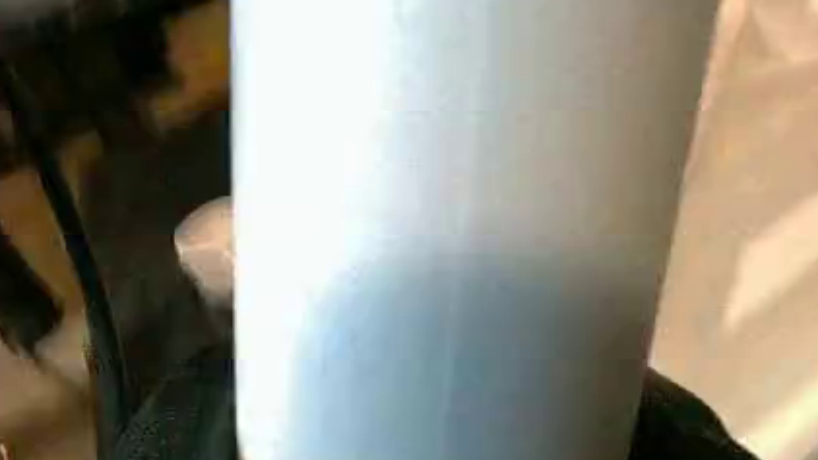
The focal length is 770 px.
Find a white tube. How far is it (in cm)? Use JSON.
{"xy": [475, 10], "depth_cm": 5.1}
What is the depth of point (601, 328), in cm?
6.2
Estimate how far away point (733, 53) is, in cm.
42.2
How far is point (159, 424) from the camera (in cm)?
7.7
